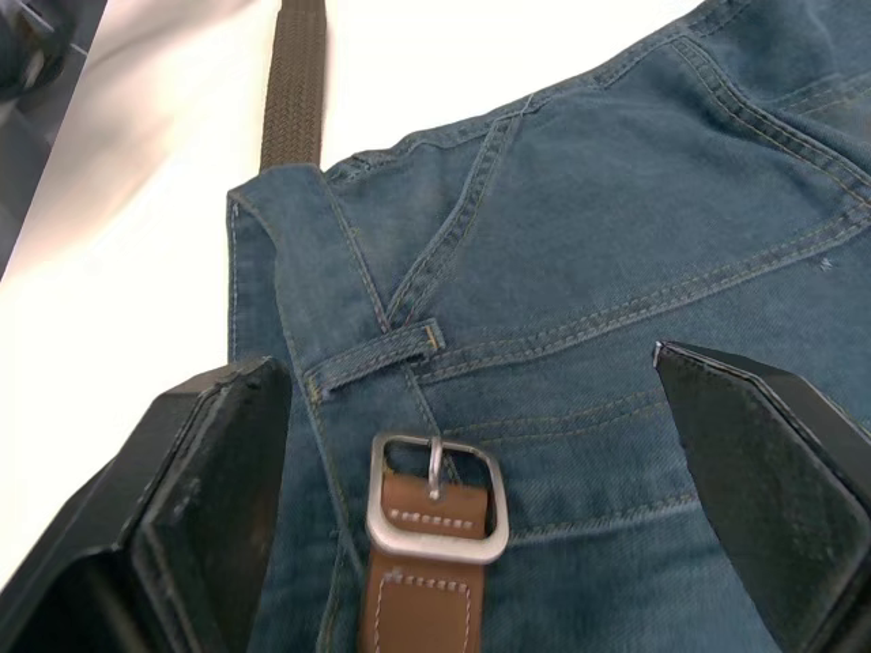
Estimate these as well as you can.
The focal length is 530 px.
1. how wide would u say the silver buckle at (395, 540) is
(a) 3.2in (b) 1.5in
(b) 1.5in
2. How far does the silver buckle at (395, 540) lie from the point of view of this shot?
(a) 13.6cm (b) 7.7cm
(a) 13.6cm
